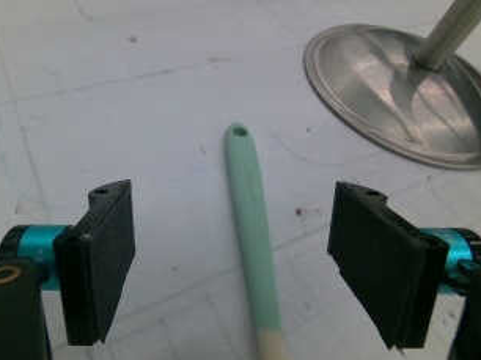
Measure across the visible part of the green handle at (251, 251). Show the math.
Physical size: about 1.3 cm
Opposite edges: (240, 253), (270, 248)
Size in the image = sqrt((270 - 240)^2 + (253 - 248)^2) = 30 px
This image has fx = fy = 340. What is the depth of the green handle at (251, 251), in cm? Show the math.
Distance = focal length * physical size / size in the image = 340 * 1.3 / 30 = 14.7 cm
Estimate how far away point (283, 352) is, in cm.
12.4
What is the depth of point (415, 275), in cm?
6.8
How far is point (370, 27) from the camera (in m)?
0.27
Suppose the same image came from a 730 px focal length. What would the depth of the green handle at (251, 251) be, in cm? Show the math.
Distance = focal length * physical size / size in the image = 730 * 1.3 / 30 = 31.6 cm
